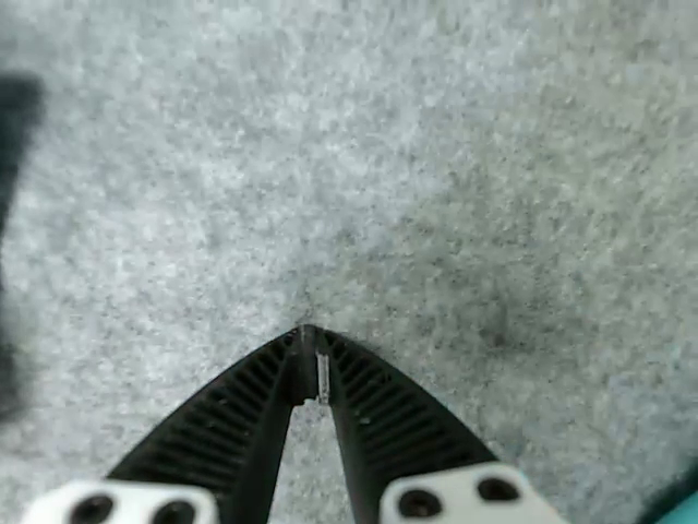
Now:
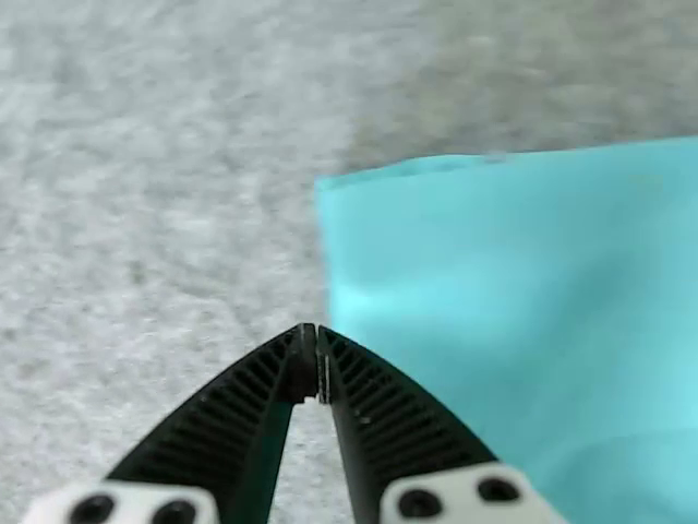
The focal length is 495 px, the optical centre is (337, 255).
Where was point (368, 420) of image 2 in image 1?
on the gripper
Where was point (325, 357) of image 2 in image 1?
on the gripper
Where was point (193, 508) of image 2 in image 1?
on the gripper
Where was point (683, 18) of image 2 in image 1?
out of view
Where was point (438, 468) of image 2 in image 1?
on the gripper
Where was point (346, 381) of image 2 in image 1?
on the gripper
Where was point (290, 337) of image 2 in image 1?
on the gripper
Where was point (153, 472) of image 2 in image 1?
on the gripper
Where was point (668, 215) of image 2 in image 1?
out of view
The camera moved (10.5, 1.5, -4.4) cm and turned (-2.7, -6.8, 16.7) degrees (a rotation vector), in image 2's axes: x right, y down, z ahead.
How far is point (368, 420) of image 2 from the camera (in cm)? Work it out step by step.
In image 1: it moves with the camera, so can't triangulate
Estimated depth ≈ 9.4 cm
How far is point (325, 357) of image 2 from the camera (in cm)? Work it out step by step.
In image 1: it moves with the camera, so can't triangulate
Estimated depth ≈ 11.9 cm
